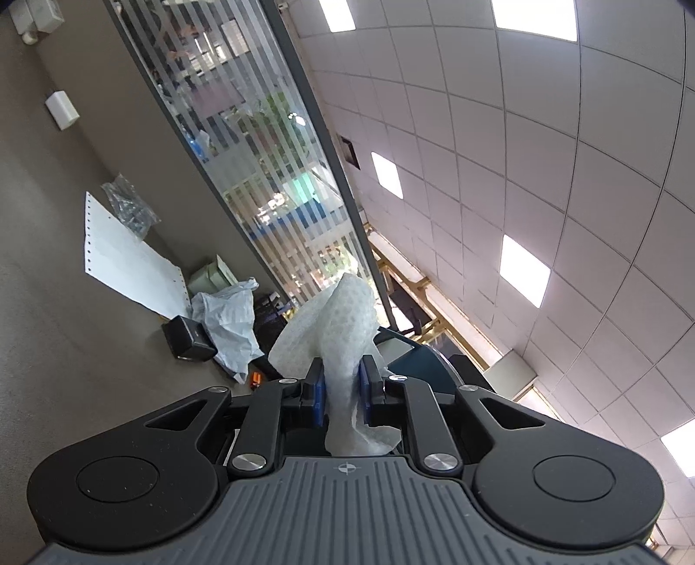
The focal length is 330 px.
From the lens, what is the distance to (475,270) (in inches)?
136.36

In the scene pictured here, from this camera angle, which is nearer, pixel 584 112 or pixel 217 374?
pixel 217 374

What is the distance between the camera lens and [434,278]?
4.683m

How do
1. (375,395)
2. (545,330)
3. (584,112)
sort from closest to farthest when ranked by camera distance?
(375,395), (584,112), (545,330)

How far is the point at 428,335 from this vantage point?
15.215 feet

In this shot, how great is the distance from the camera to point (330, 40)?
302.1cm

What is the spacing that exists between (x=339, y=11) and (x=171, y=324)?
3.599m

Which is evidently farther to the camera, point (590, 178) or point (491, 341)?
point (491, 341)

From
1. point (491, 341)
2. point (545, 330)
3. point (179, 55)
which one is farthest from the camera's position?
point (491, 341)

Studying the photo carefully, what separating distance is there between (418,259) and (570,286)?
9.231 ft

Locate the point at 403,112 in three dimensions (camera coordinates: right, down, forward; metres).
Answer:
(0.570, -1.790, 2.875)

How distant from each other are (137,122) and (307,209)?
350mm

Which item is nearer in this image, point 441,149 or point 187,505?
point 187,505

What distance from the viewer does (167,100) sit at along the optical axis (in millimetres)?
363

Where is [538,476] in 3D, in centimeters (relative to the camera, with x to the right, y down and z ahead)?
(3.9, 3.7, 4.9)

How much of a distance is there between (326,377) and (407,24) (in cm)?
284.1

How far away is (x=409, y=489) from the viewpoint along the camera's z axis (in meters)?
0.051

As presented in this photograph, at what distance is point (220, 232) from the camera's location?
1.759ft

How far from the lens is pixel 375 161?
4.228 m

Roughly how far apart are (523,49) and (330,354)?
2.078 meters

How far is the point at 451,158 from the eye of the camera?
105.61 inches

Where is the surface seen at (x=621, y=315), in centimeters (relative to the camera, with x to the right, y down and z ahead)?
(192.2, 16.9, 165.4)

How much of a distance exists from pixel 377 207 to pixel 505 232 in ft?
9.133
